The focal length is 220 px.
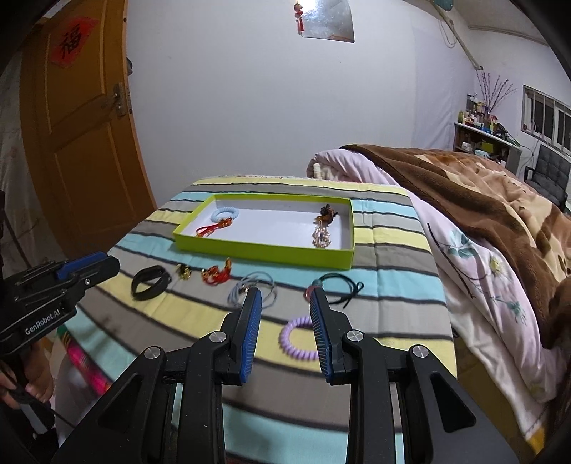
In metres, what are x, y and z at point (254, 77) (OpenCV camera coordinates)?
(-0.180, -0.997, 1.075)

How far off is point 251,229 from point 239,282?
13.0cm

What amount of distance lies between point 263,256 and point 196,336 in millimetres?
140

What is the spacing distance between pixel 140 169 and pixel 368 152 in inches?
41.66

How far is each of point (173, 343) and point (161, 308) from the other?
61 mm

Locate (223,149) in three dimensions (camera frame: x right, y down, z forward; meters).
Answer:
(-0.388, -0.584, 1.302)

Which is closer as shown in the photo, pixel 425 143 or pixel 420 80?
pixel 420 80

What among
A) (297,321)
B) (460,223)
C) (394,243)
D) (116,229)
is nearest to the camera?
(297,321)

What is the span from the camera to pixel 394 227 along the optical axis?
349 millimetres

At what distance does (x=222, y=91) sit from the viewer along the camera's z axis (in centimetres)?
108.0

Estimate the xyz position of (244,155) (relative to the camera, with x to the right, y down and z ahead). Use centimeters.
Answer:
(-25.6, -55.3, 136.1)

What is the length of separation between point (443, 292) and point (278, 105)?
54.05 inches

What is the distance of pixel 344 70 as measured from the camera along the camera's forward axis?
3.717 feet

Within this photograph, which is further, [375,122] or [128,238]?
[375,122]

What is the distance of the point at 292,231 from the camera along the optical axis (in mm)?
366

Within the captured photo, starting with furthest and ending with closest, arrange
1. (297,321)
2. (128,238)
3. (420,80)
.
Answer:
(420,80) → (128,238) → (297,321)

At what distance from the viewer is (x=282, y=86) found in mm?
1144

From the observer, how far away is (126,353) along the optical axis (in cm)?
18.3

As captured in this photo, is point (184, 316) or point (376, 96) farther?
point (376, 96)

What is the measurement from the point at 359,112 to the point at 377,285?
4.989ft

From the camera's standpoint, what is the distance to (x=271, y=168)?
4.766 feet

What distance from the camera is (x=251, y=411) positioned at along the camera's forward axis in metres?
0.15

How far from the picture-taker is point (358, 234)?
1.140 feet
